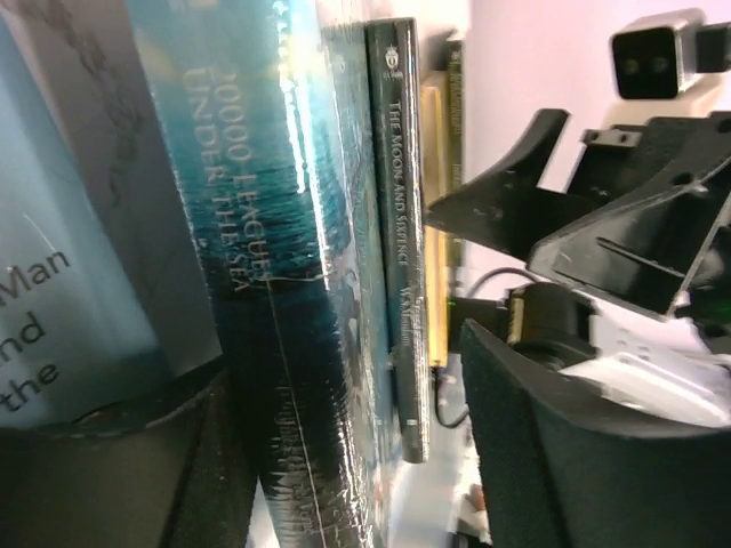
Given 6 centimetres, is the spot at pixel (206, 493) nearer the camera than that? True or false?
false
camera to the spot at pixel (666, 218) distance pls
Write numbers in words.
twenty-one centimetres
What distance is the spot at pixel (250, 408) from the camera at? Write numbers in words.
ten centimetres
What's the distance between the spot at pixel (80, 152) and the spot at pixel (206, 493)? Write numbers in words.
eight centimetres
